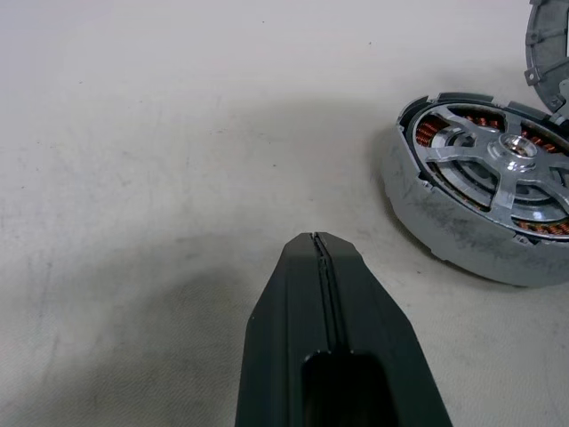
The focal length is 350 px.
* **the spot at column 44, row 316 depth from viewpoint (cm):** 10.3
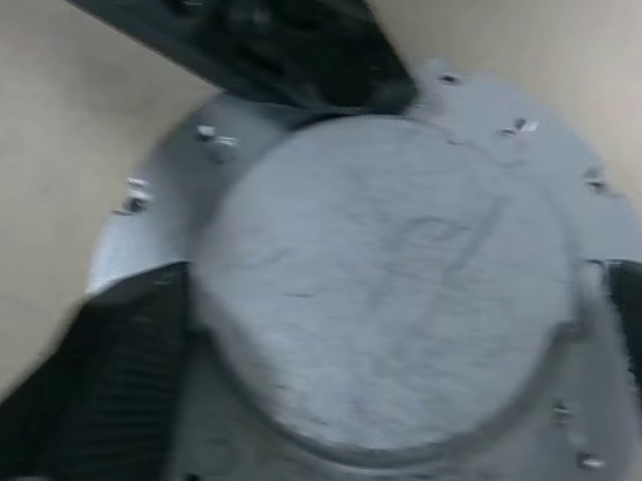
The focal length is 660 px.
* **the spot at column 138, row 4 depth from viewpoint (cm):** 9.0
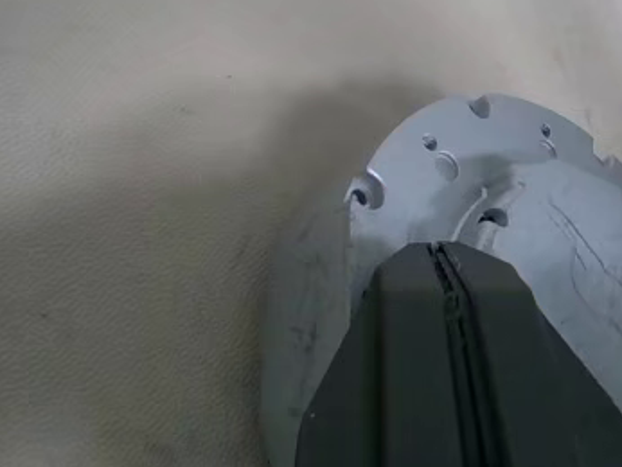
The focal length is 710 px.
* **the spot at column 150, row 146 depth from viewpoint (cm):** 12.5
